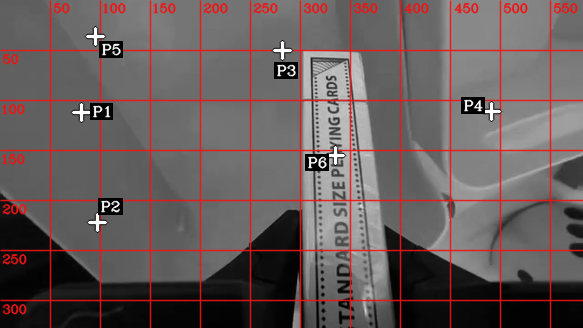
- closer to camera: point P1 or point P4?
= point P1
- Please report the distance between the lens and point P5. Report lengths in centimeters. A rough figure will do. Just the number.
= 13
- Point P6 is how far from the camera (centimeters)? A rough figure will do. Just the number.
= 8
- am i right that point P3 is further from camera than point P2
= yes
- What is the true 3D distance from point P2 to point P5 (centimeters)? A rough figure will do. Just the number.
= 8
